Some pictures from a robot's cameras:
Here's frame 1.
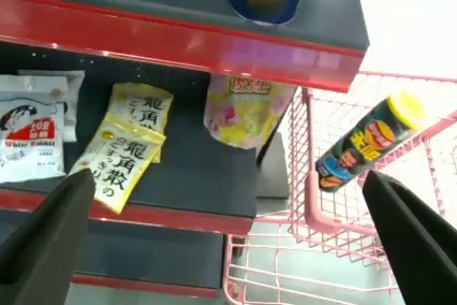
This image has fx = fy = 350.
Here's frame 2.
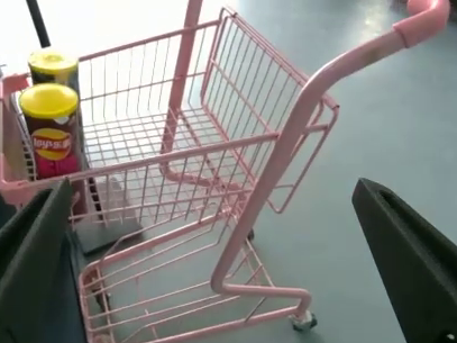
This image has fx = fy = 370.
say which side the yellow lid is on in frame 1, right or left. Right
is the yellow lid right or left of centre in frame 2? Left
